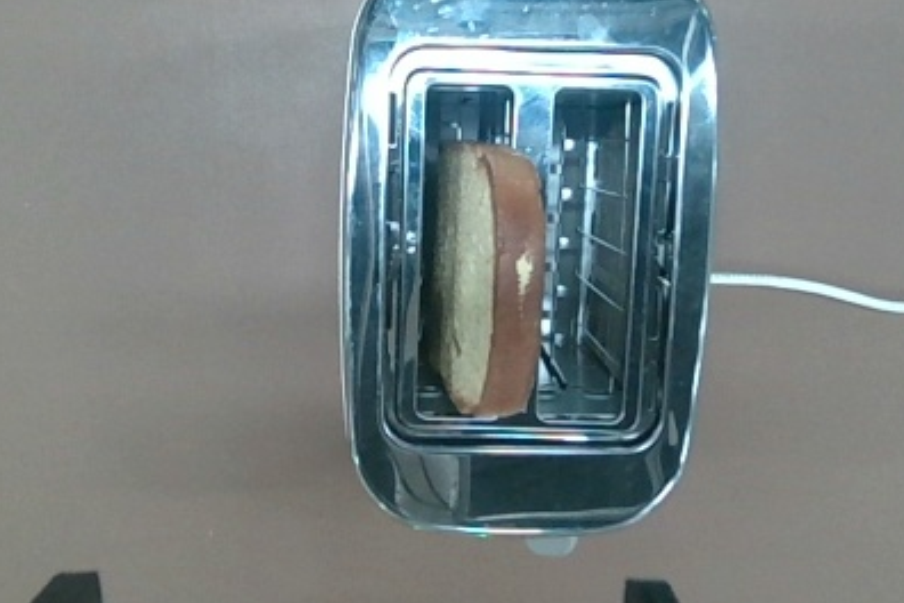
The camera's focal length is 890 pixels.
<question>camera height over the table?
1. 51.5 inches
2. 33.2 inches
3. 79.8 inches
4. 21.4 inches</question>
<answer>4.</answer>
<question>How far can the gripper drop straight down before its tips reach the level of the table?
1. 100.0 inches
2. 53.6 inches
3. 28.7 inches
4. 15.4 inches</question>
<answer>4.</answer>
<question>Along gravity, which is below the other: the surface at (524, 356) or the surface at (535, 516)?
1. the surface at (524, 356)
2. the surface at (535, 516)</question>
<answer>2.</answer>
